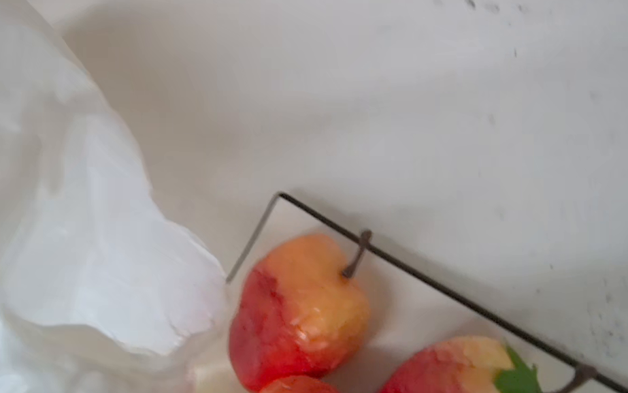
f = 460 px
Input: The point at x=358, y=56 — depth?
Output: Close to 310mm.
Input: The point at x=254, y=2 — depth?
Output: Close to 375mm.
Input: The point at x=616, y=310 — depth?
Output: Close to 190mm.
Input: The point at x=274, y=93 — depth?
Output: Close to 320mm.
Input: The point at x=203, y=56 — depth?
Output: Close to 364mm.
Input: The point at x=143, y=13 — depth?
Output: Close to 423mm.
